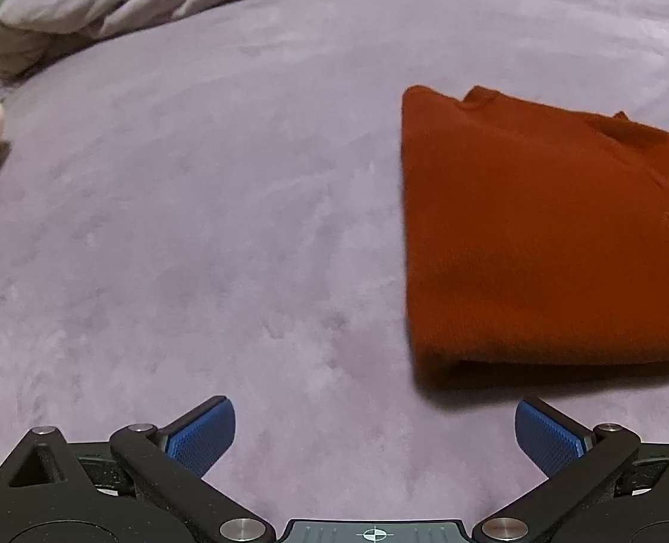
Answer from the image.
Prompt: I'd like the distance from the camera to the rust-red sweater at [555, 239]. Answer in inches.
Response: 8.8 inches

Prompt: In terms of distance from the camera, by what margin does the surface at [191, 96] exceed the purple bed cover at [194, 233]? Answer in inches.
Response: 6.2 inches

Prompt: Of the surface at [664, 94] and the surface at [213, 383], is the latter farther from the camera? True or false?
Response: false

